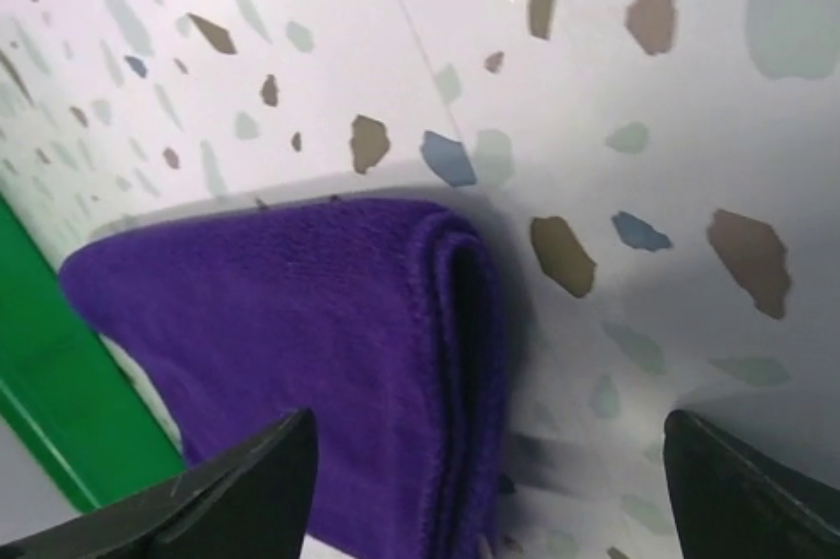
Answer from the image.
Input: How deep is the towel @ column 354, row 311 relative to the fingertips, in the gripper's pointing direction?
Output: I'd say 4.2 centimetres.
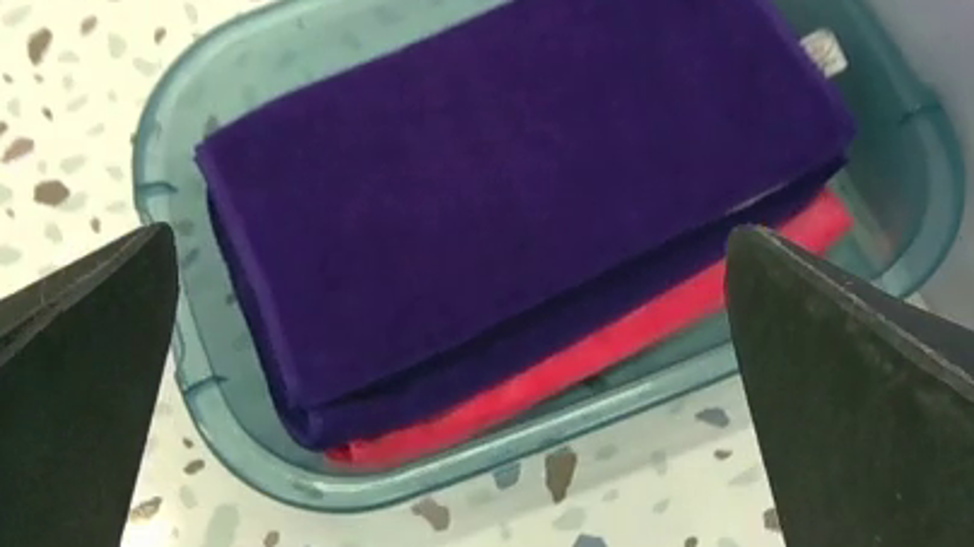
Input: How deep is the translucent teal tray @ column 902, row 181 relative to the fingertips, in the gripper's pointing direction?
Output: I'd say 18.5 centimetres.
